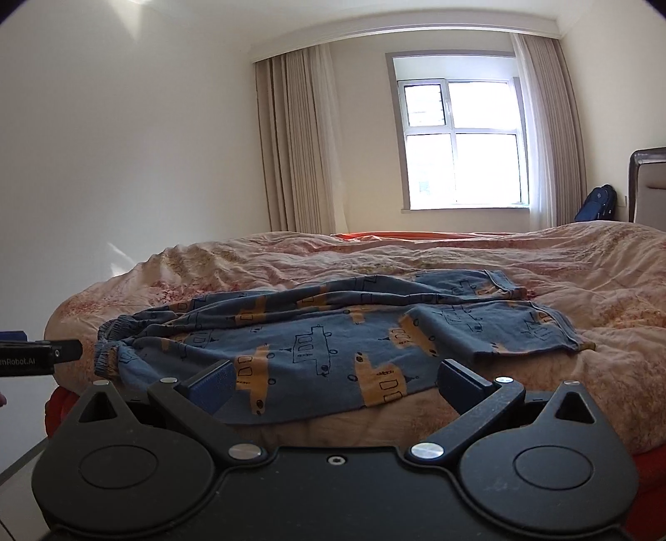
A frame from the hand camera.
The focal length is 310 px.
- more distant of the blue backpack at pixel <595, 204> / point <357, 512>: The blue backpack at pixel <595, 204>
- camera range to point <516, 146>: 292cm
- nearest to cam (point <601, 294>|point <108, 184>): Point <601, 294>
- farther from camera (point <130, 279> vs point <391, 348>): Point <130, 279>
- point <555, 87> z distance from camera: 195cm
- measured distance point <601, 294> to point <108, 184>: 198cm
